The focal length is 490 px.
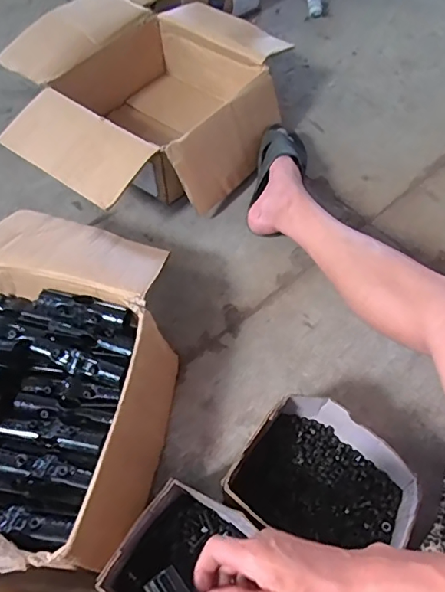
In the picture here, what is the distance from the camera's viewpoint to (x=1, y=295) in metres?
0.73

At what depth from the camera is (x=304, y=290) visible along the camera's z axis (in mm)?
819

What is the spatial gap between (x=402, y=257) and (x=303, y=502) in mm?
351

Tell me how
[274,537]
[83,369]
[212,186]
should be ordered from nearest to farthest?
[274,537]
[83,369]
[212,186]

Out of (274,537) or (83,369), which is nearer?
(274,537)

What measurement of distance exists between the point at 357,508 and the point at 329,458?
70mm

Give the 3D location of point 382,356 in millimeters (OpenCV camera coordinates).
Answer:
(253, 96, 747)

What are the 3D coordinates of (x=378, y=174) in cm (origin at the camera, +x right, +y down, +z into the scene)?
(30.8, -23.8, 94.0)

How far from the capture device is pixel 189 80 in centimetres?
107.9

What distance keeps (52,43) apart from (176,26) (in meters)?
0.25

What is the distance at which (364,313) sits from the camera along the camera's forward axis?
66.3cm

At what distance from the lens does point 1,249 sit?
707 millimetres

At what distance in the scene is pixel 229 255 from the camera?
85.4 centimetres

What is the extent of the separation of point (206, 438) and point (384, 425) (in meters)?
0.26

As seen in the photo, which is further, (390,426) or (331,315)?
(331,315)

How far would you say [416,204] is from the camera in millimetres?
894

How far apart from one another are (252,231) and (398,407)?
1.249 feet

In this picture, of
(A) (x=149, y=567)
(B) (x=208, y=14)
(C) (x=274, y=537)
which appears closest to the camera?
(C) (x=274, y=537)

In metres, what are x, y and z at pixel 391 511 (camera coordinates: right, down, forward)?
(0.213, 0.272, 0.591)

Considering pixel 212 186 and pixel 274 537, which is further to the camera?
pixel 212 186

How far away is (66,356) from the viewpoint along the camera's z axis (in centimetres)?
65.2

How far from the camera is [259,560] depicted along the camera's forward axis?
371mm

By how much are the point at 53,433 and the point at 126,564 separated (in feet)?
0.58
